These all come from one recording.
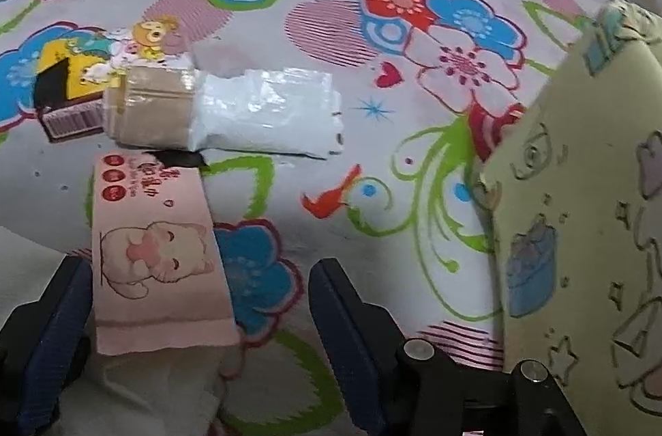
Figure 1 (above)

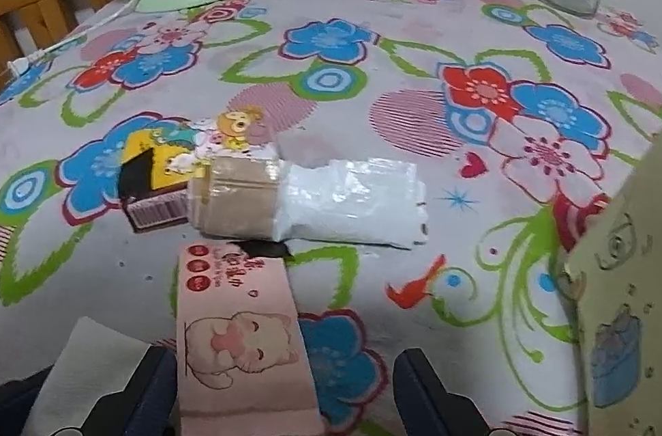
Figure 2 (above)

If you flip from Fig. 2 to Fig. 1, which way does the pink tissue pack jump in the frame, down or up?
Up.
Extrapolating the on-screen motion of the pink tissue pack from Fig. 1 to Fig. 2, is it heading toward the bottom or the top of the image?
The bottom.
